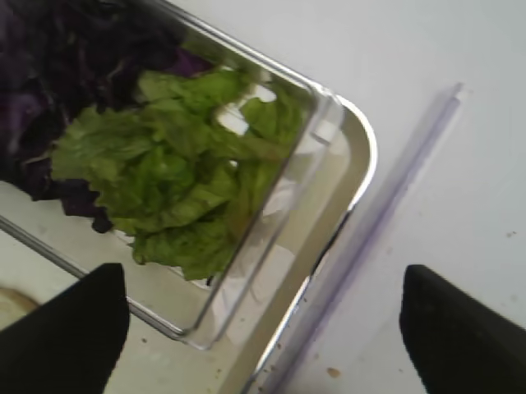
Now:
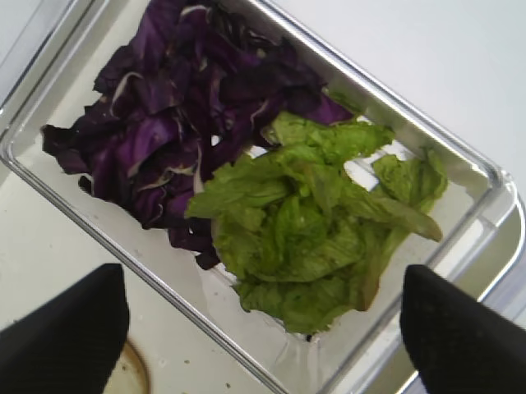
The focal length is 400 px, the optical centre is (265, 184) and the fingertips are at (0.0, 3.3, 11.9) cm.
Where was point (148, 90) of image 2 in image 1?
[11, 66]
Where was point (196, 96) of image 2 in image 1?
[58, 66]
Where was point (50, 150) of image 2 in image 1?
out of view
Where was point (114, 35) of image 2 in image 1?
out of view
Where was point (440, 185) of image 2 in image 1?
[289, 115]
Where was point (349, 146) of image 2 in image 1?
[211, 93]
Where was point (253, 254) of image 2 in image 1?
[132, 208]
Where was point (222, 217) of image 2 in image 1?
[87, 173]
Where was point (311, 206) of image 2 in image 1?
[177, 154]
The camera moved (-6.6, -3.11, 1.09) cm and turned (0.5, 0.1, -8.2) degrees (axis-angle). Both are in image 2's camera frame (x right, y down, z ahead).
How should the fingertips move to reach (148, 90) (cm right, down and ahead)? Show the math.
Same point in image 1: (11, 66)
Lens distortion: small
Corrected for the turn = (11, 66) rotated by (-0.5, -0.1, 8.2) degrees = (30, 35)
Shift in x = 30 - 148 = -118 px
Pixels from centre = 30 - 265 = -235 px
Depth = (focal length * move right - pixels from centre * move ahead) / shift = (400 * (-6.6) - (-235) * 1.09) / (-118) = (-2640 - (-256.15)) / (-118) = -2383.85 / (-118) = 20.2 cm
Right of the camera = (x - centre x) * depth / focal length = (148 - 265) * 20.2 / 400 = -5.9 cm
Down from the camera = (y - centre y) * depth / focal length = (90 - 184) * 20.2 / 400 = -4.7 cm
From the fingertips = (right, down, depth) - fingertips = (-5.9, -4.7, 20.2) - (0.0, 3.3, 11.9) = (-5.9, -8.0, 8.3) cm
Is that point where the fingertips would close? no
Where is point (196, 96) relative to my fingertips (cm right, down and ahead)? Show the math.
Same point in image 1: (58, 66)
Lens distortion: small
Corrected for the turn = (58, 66) rotated by (-0.5, -0.1, 8.2) degrees = (76, 41)
Shift in x = 76 - 196 = -120 px
Pixels from centre = 76 - 265 = -189 px
Depth = (focal length * move right - pixels from centre * move ahead) / shift = (400 * (-6.6) - (-189) * 1.09) / (-120) = (-2640 - (-206.01)) / (-120) = -2433.99 / (-120) = 20.3 cm
Right of the camera = (x - centre x) * depth / focal length = (196 - 265) * 20.3 / 400 = -3.5 cm
Down from the camera = (y - centre y) * depth / focal length = (96 - 184) * 20.3 / 400 = -4.5 cm
From the fingertips = (right, down, depth) - fingertips = (-3.5, -4.5, 20.3) - (0.0, 3.3, 11.9) = (-3.5, -7.8, 8.4) cm
Is that point where the fingertips would close? no
